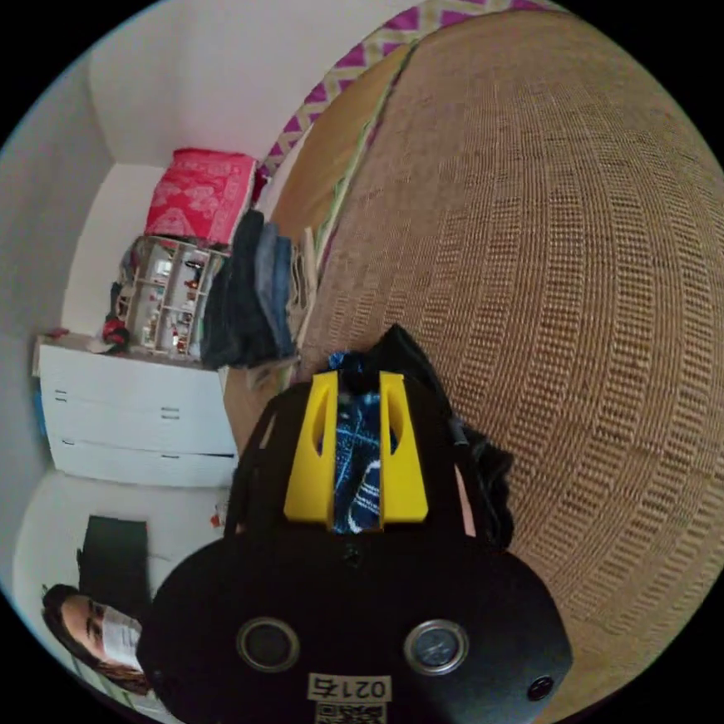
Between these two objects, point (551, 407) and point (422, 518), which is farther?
point (551, 407)

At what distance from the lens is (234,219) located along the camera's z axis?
1.761 m

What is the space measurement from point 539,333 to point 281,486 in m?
0.198

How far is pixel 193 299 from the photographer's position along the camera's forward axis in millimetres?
2034

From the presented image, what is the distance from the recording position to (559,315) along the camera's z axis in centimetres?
14.3

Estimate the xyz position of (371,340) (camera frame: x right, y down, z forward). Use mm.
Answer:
(13, -28, 305)

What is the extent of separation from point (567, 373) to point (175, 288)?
285.0 cm

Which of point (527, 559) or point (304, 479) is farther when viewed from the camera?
point (527, 559)

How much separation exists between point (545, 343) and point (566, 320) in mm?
25

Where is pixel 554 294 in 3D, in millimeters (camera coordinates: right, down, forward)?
(153, -56, 147)

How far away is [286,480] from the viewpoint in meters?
0.066

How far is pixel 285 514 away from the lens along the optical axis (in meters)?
0.056

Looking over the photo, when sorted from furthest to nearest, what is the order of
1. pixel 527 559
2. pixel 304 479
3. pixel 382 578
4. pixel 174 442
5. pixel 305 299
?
pixel 174 442 → pixel 305 299 → pixel 527 559 → pixel 304 479 → pixel 382 578

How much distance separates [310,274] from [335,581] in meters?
0.477

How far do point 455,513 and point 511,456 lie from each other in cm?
13.0

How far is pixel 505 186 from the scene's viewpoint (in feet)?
0.600

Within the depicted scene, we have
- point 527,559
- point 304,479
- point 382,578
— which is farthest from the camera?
point 527,559

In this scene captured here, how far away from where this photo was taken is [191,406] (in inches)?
71.82

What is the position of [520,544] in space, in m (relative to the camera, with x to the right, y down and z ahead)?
(0.128, 0.142, 0.125)

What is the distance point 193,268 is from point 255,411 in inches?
88.89

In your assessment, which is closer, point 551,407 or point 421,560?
point 421,560

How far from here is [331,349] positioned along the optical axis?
1.237 feet

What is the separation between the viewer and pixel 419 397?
3.91 inches
